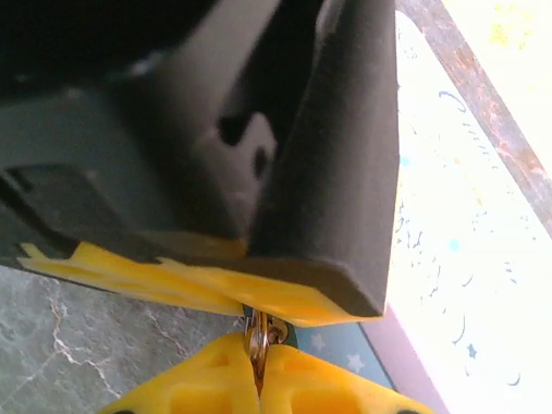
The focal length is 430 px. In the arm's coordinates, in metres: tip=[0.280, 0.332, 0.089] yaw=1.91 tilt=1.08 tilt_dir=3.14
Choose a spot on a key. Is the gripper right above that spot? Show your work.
Key: at (259, 335)
Spot straight below the gripper: (151, 395)
Gap right in the picture ≈ -0.006 m (as if seen from straight overhead; perspective puts the point's pixel right of the landing spot)
Gap up in the picture ≈ 0.005 m
Picture right, in the arm's axes = (cos(yaw), sin(yaw)) = (cos(1.91), sin(1.91)) = (-0.333, 0.943)
Picture up, in the arm's axes = (-sin(yaw), cos(yaw)) = (-0.943, -0.333)
Move = gap right × picture right + gap up × picture up = -0.006 × (-0.333, 0.943) + 0.005 × (-0.943, -0.333) = (-0.003, -0.007) m
New position = tip + move = (0.280, 0.332) + (-0.003, -0.007) = (0.277, 0.325) m
Distance to move = √((-0.003)² + (-0.007)²) = 0.008 m
Lined up (within 0.02 m)? 0.008 < 0.02, so yes
